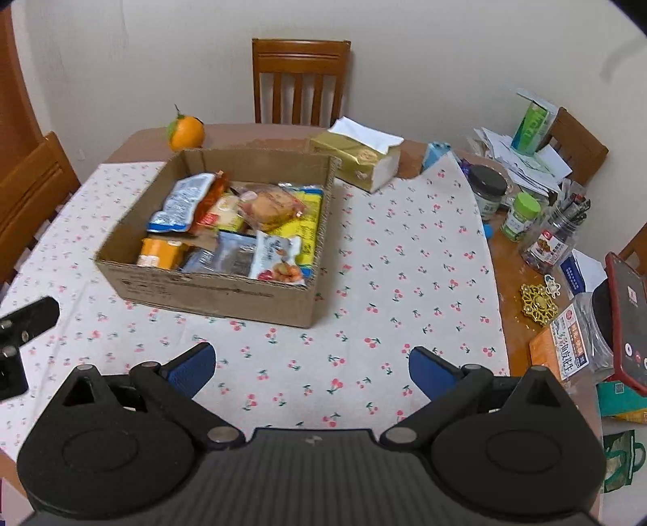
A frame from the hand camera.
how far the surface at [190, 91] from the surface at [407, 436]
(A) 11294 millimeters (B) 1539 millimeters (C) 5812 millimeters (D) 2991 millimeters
(B)
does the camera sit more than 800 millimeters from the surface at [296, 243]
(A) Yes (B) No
(B)
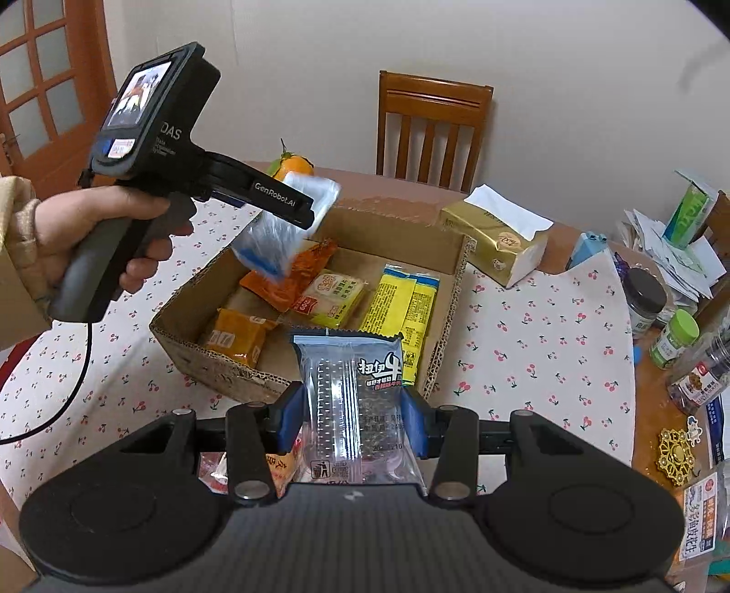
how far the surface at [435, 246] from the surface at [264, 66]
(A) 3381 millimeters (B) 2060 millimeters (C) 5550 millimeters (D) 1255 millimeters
(D)
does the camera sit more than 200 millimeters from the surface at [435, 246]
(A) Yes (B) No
(A)
